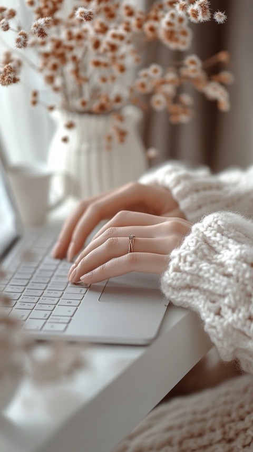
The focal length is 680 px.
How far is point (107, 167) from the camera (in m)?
1.083
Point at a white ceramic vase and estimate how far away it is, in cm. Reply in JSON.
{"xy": [94, 152], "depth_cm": 107.9}
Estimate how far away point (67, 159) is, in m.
1.093
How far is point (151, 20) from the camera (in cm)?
99.7
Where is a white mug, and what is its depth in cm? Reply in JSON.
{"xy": [33, 191], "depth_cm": 104.5}
